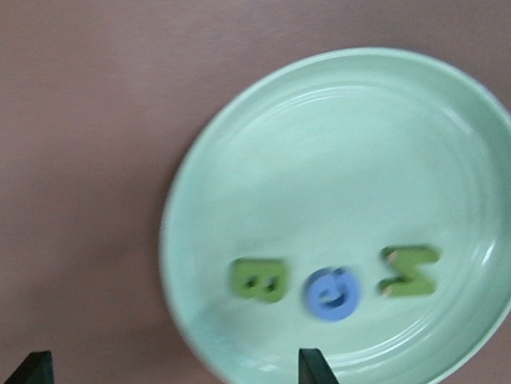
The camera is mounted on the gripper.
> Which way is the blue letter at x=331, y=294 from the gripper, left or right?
Confirmed: right.
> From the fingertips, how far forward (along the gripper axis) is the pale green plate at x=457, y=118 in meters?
Something like 0.061m.
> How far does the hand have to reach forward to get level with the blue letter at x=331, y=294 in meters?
Something like 0.076m.
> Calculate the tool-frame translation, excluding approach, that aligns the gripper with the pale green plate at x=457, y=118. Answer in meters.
Move 0.144m right and 0.098m up.
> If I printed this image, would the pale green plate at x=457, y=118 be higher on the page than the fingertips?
Yes.
